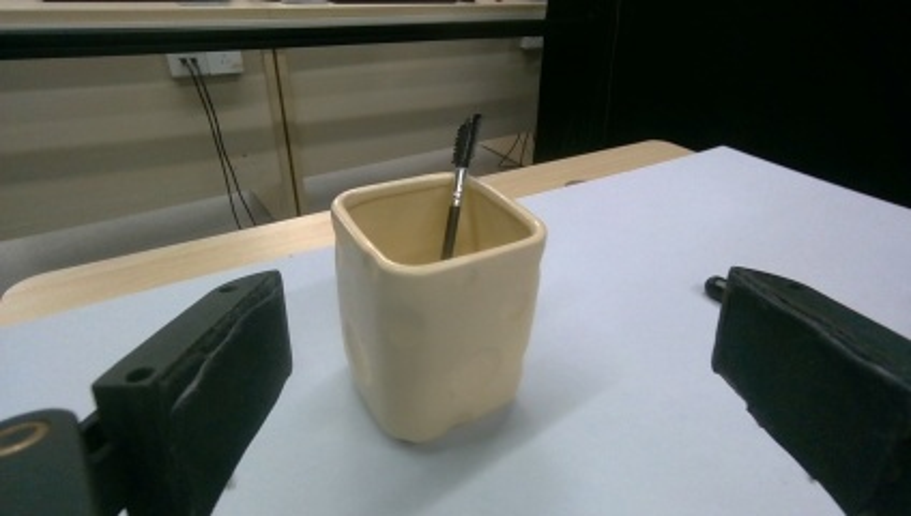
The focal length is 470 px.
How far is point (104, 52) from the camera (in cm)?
78.0
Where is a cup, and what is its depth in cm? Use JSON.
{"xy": [437, 314], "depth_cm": 18.6}
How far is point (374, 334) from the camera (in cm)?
19.8
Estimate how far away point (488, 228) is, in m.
0.245
